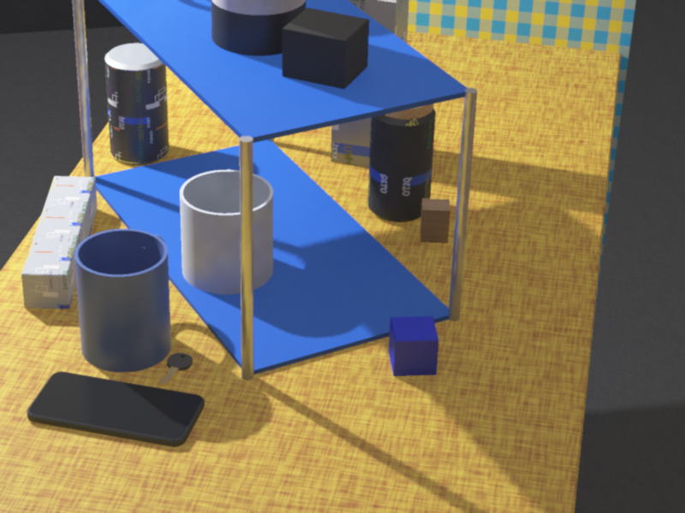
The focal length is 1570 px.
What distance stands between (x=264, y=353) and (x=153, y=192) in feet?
1.065

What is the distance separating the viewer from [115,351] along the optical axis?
4.607ft

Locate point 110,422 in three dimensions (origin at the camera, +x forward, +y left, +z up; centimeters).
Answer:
(133.9, 19.8, -14.2)

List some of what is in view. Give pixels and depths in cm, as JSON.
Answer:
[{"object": "can", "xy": [137, 104], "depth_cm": 171.0}, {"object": "box", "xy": [324, 48], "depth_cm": 136.3}]

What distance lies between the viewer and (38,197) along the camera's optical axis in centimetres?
325.8

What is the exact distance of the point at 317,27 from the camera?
1372mm

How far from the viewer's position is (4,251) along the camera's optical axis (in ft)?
10.080

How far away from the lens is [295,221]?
5.396 ft

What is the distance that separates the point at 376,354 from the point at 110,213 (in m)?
0.373

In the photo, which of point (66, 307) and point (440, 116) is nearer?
point (66, 307)

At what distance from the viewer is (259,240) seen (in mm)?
1506

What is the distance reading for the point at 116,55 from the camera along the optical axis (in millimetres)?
1711

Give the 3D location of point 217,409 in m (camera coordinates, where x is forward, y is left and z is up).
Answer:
(1.372, 0.110, -0.134)

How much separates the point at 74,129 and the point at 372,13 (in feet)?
6.452

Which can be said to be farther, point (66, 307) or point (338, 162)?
point (338, 162)

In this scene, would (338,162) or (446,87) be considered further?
(338,162)

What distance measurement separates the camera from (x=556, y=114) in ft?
6.200

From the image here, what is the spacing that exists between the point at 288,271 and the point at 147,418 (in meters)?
0.273
